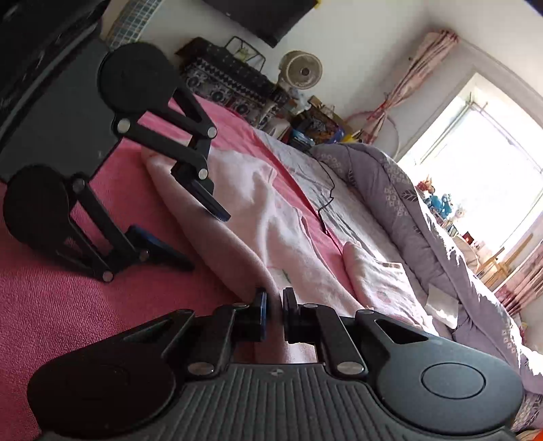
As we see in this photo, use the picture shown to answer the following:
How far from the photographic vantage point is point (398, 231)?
35.58 inches

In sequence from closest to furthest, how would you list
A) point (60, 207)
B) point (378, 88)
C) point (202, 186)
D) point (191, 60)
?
point (60, 207) → point (202, 186) → point (191, 60) → point (378, 88)

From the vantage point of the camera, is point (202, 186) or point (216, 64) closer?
point (202, 186)

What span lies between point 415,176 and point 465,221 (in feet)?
2.786

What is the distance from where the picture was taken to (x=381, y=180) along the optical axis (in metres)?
0.989

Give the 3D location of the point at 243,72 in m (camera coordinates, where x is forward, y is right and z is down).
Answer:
(1.322, -0.201, -0.992)

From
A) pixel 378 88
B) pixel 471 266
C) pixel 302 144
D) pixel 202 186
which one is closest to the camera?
pixel 202 186

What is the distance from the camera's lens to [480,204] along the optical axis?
2291 mm

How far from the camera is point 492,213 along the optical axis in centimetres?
216.6

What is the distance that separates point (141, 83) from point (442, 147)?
344.1cm

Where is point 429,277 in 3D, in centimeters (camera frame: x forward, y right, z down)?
(79.3, 55.2, 15.6)

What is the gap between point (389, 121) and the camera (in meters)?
2.297

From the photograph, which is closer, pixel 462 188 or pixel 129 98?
pixel 129 98

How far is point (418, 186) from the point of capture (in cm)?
268.0

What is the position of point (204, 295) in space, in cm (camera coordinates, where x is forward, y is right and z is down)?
(17.5, -5.2, 4.4)

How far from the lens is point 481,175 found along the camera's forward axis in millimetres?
2271

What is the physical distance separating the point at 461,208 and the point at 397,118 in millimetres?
1320

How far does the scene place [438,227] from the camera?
35.50 inches

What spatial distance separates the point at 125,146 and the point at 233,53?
160.7 cm

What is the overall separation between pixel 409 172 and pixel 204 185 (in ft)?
10.494

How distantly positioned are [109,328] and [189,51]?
1575 millimetres

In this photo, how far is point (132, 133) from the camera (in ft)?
0.362

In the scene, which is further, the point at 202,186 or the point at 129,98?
the point at 202,186
